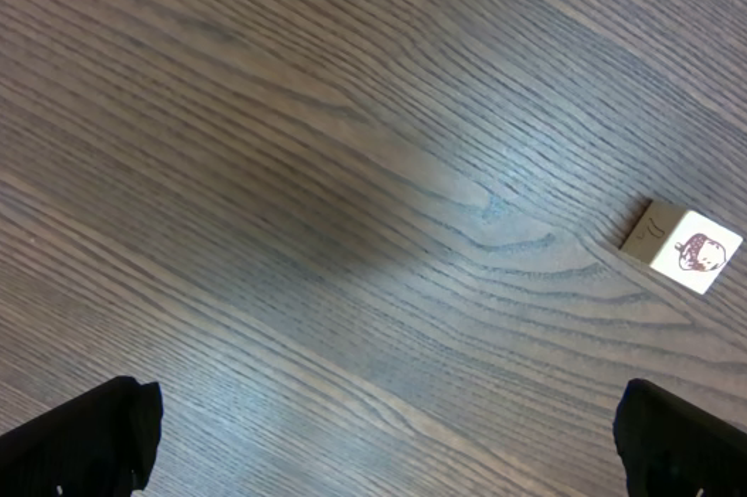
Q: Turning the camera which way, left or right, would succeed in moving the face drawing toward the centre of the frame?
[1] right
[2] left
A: [1]
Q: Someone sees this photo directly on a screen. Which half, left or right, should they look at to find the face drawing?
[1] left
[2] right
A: [2]
